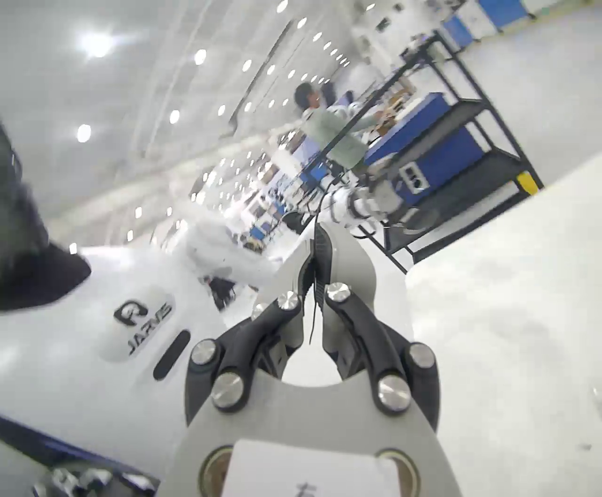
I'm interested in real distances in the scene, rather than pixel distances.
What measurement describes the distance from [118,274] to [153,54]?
4.46 meters

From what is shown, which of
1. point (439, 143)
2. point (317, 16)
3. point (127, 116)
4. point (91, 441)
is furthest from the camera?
point (317, 16)

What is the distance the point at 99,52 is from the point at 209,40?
173.9 centimetres

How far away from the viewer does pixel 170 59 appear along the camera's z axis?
331.1 cm

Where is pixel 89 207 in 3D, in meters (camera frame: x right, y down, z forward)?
(-4.085, -0.564, 3.743)

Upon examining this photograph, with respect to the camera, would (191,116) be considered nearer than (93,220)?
No

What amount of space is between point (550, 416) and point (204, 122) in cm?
618.5

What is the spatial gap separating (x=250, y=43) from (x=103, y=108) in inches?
117.01

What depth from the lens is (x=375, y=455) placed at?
0.05 meters

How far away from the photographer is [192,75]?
3812 millimetres

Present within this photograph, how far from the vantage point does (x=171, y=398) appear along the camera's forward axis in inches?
10.83

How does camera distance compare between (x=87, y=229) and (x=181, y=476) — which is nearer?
(x=181, y=476)

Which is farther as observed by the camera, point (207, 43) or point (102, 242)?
point (102, 242)

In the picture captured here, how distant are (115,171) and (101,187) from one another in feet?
1.33

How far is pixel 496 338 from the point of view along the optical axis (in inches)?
15.33

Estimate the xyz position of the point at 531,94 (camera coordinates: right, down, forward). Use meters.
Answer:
(2.104, -1.406, 2.071)

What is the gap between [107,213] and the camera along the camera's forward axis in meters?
4.00

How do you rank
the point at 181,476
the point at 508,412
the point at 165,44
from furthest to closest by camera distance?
the point at 165,44 > the point at 508,412 > the point at 181,476

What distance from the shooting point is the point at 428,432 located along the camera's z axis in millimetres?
52

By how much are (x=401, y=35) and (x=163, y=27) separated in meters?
4.97

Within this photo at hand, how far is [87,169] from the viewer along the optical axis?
11.384 ft

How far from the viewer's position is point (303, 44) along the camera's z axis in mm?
5543

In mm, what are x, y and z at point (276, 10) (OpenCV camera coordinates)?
(-730, -4397, 4059)
